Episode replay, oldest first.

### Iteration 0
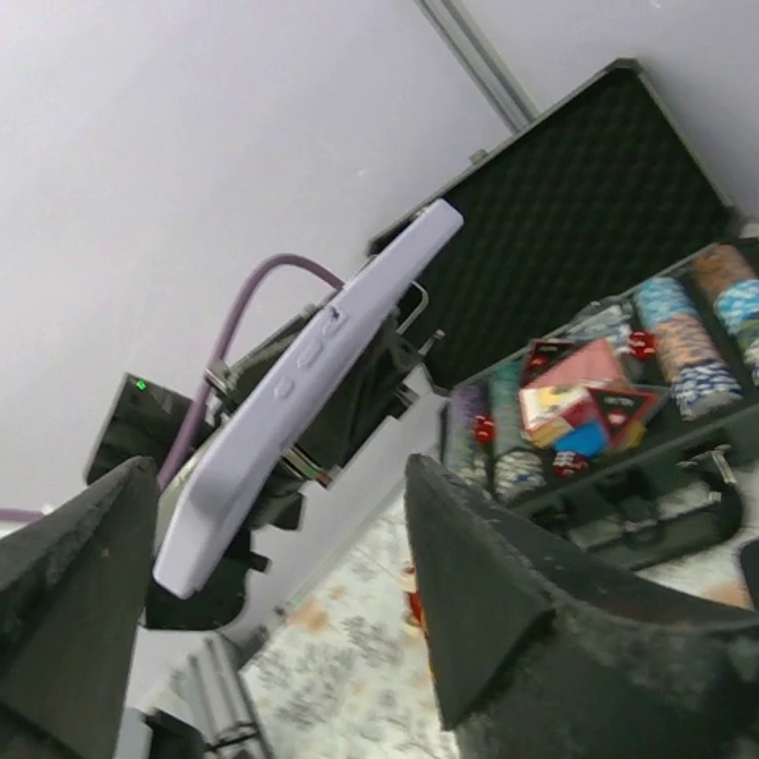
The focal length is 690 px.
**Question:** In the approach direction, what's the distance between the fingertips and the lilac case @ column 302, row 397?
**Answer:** ~1.2in.


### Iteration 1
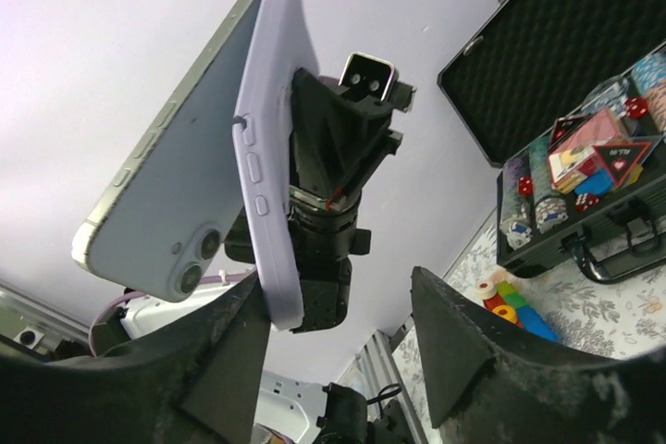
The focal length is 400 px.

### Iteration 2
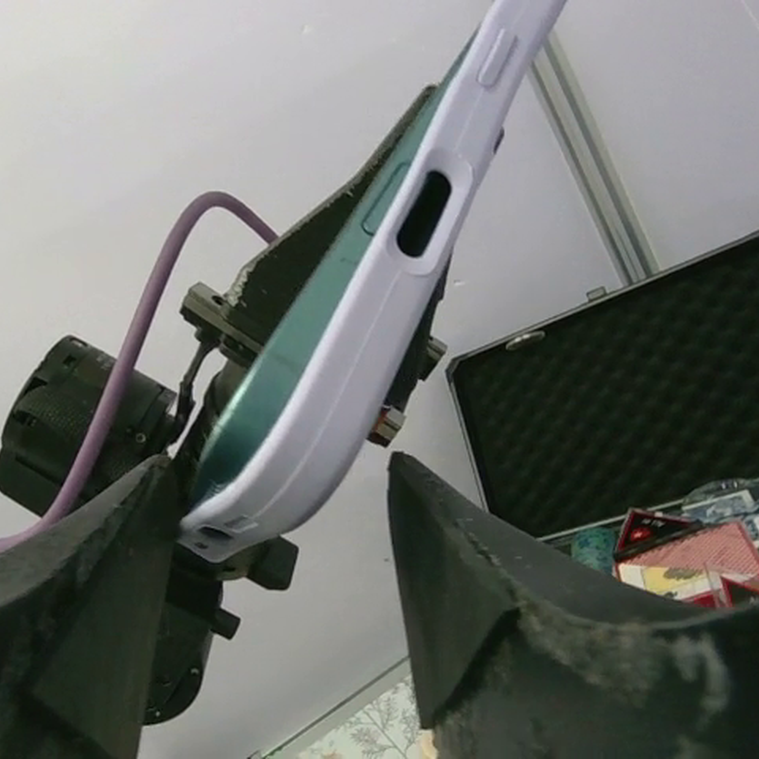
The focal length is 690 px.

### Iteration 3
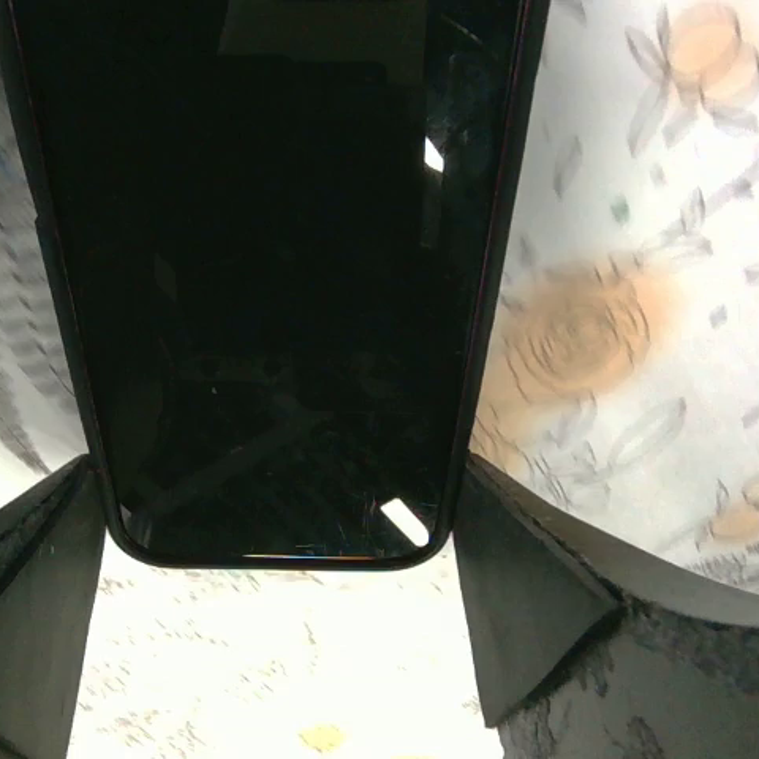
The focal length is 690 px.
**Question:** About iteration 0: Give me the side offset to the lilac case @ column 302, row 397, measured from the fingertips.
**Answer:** Right 0.2in.

